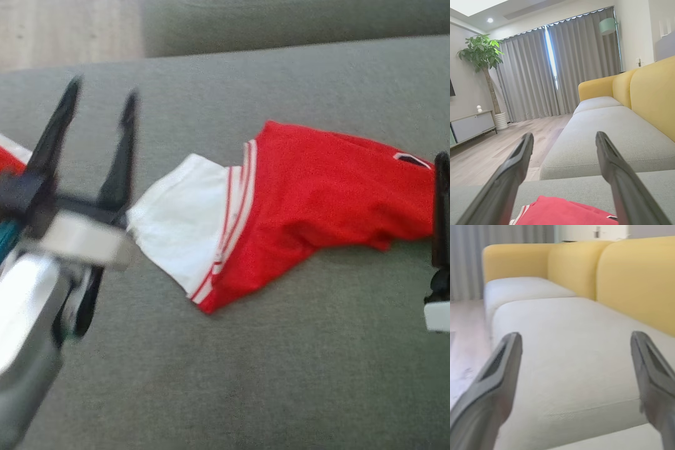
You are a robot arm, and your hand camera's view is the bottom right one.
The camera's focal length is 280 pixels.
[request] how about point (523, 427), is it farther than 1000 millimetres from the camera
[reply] no
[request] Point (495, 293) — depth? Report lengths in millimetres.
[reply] 1901 millimetres
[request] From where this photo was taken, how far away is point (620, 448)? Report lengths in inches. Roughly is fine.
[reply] 15 inches
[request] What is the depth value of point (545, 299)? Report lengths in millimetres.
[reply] 1497 millimetres
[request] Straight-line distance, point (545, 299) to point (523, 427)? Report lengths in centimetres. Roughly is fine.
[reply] 101 centimetres
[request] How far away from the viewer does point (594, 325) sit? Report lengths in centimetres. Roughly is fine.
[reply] 100 centimetres
